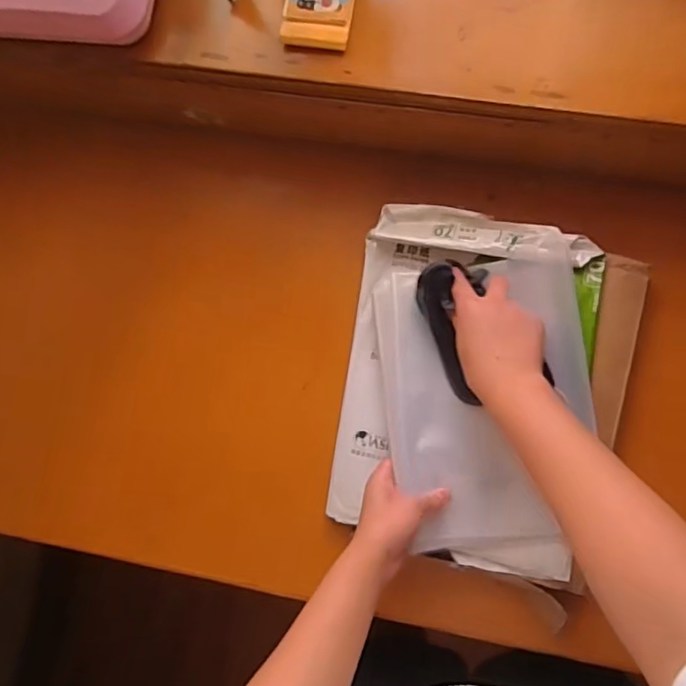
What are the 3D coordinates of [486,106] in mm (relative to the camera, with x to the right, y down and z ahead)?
(137, -220, 538)

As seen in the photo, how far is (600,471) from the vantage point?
0.389m

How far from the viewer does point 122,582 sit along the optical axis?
142.0cm

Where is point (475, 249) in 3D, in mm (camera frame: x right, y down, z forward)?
(139, -96, 591)

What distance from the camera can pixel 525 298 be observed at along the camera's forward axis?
1.895ft

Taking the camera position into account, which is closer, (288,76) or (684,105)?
(684,105)

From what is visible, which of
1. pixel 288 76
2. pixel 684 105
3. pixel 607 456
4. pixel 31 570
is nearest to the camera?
pixel 607 456

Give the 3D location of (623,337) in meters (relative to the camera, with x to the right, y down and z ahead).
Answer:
(0.281, -0.006, 0.560)

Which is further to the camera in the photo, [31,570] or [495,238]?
[31,570]

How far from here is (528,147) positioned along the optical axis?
1.887 feet

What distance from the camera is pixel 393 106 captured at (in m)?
0.559

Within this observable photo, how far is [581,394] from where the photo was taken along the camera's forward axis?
53.5cm

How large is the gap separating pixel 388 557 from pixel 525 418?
16.8cm

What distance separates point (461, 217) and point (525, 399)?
23.2 centimetres

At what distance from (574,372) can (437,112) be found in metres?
0.281

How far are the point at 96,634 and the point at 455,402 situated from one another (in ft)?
3.891

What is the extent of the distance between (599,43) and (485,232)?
198 millimetres

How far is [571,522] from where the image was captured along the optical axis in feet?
1.285

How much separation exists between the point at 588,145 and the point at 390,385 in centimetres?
29.8

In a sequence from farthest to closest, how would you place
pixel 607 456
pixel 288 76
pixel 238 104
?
pixel 238 104, pixel 288 76, pixel 607 456

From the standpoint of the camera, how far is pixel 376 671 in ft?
2.491

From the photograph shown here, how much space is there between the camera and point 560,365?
0.553 m

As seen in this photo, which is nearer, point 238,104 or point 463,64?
point 463,64
